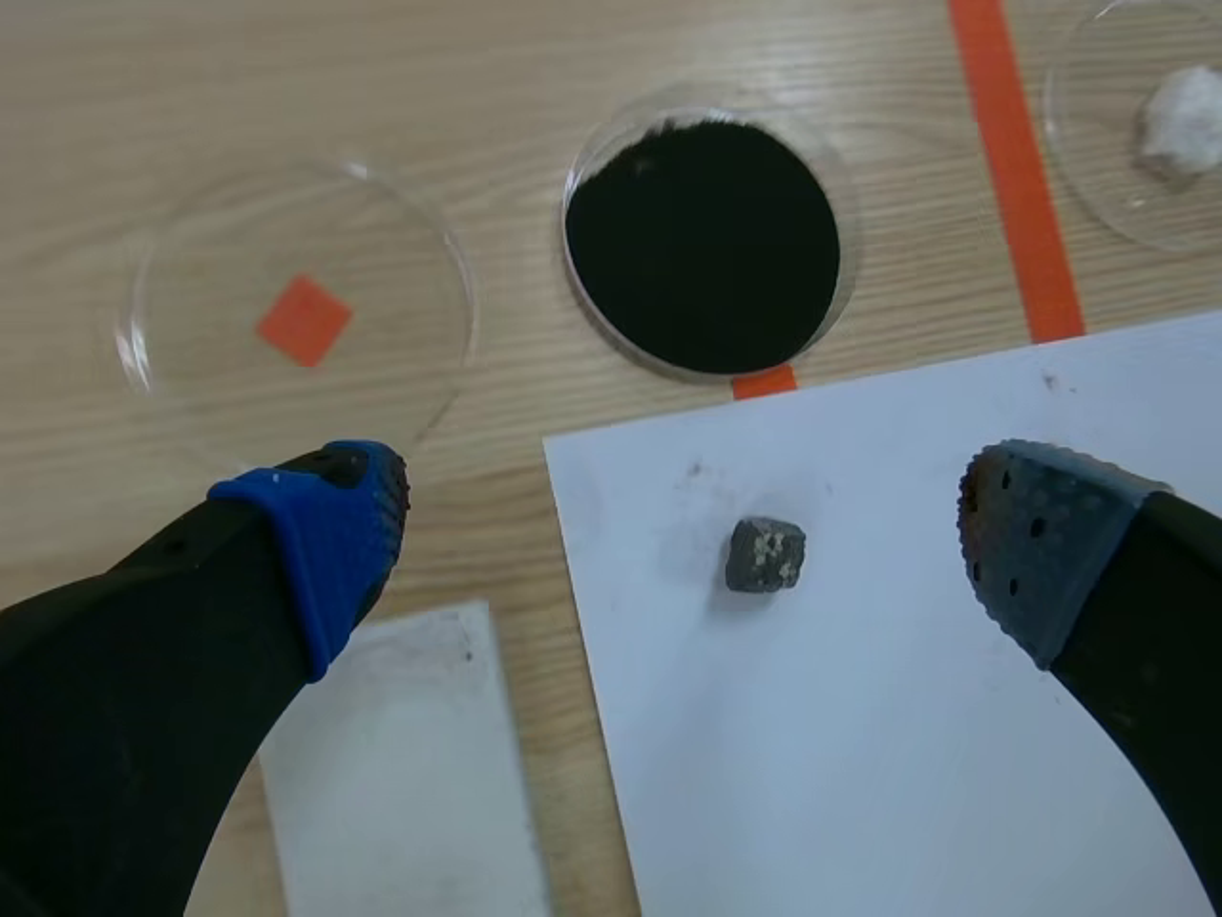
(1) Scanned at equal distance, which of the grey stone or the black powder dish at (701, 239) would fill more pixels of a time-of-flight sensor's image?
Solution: The black powder dish
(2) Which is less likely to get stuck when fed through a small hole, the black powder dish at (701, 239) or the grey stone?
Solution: The grey stone
